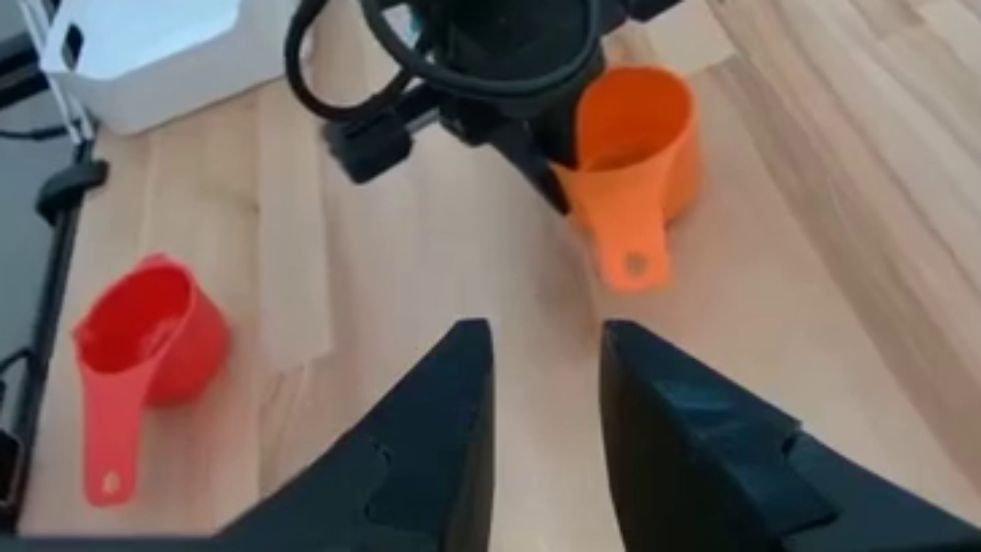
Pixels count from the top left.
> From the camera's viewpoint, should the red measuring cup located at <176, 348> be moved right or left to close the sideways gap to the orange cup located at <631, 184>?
right
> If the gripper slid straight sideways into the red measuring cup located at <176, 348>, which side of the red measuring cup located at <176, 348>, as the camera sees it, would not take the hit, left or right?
left
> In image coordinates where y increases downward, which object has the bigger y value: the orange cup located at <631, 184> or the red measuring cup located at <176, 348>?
the red measuring cup
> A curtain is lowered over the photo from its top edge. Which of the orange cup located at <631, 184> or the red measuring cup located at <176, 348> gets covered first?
the orange cup
